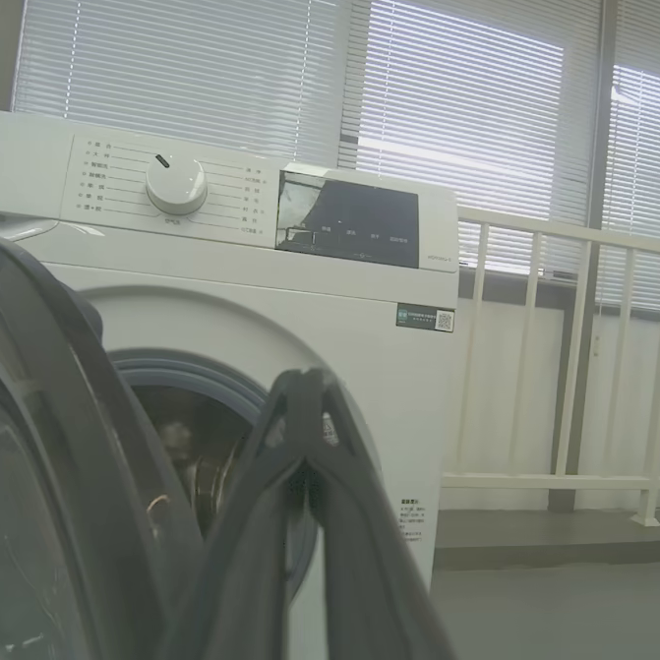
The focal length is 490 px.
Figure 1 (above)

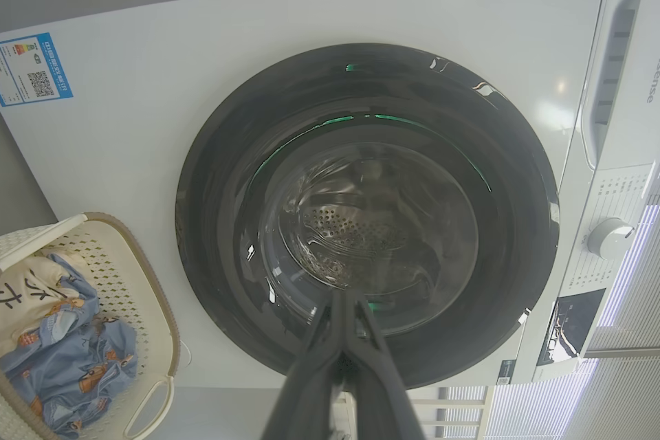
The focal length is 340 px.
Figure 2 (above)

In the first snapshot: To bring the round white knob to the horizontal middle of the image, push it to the right.
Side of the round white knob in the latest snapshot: right.
